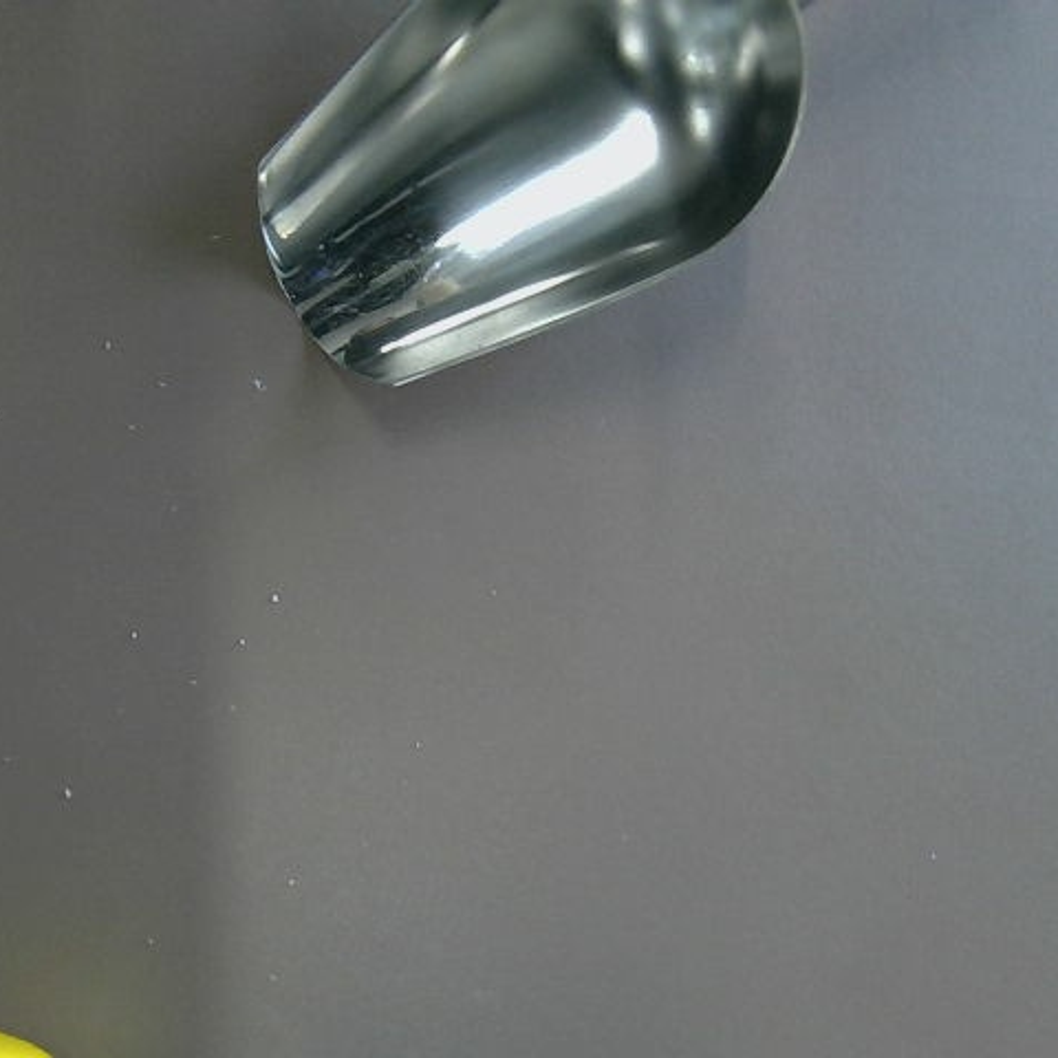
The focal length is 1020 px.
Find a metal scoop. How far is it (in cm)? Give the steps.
Pixel: (519, 159)
Opposite edges: (268, 247), (802, 39)
Size in the image = sqrt((802 - 268)**2 + (247 - 39)**2) = 573 px
True size ~ 14.9 cm
Distance = focal length * true size / size in the image = 1020 * 14.9 / 573 = 26.5 cm
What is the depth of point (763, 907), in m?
0.319
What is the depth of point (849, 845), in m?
0.319
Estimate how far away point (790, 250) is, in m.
0.303
